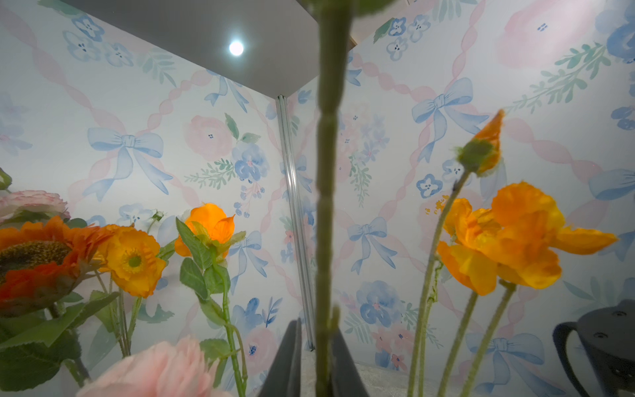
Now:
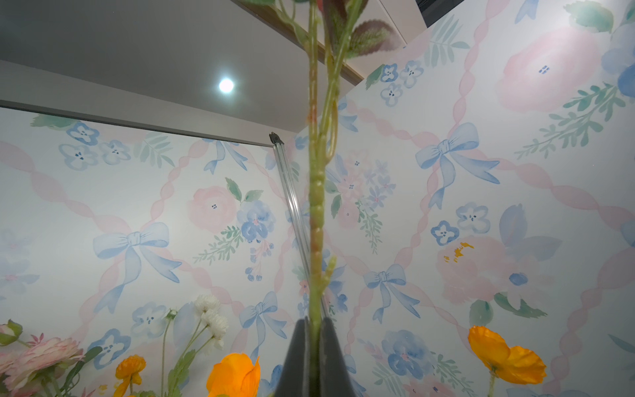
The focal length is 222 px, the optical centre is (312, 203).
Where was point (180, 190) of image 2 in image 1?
[179, 111]
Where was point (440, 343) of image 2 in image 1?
[411, 292]
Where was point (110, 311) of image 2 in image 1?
[98, 199]
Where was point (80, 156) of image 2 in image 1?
[83, 47]
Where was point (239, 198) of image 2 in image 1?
[236, 137]
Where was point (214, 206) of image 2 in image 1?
[211, 136]
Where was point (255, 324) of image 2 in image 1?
[238, 255]
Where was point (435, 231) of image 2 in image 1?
[420, 184]
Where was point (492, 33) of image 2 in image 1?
out of view
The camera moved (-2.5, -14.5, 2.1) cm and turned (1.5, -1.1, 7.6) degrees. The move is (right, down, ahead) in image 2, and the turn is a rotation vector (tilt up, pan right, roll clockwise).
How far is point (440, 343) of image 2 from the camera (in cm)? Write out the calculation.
Same point in image 1: (411, 292)
Lens distortion: small, but non-square pixels can throw off triangulation
Depth by eye ≈ 61.8 cm
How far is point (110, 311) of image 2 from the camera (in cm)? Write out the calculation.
Same point in image 1: (98, 199)
Lens distortion: small, but non-square pixels can throw off triangulation
Depth by eye ≈ 45.9 cm
